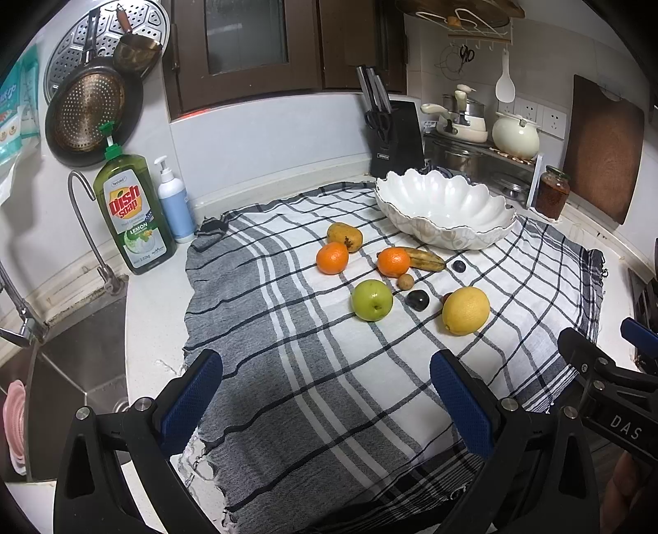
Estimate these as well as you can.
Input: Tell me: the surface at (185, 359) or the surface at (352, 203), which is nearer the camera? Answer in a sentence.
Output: Of the surface at (185, 359) and the surface at (352, 203), the lower depth value goes to the surface at (185, 359).
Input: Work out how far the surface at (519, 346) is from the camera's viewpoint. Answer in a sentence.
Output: From the viewpoint of this photo, the surface at (519, 346) is 25 cm away.
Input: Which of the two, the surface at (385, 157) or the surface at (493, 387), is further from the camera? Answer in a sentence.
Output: Comparing how far the surface at (385, 157) and the surface at (493, 387) are from the camera, the farther is the surface at (385, 157).
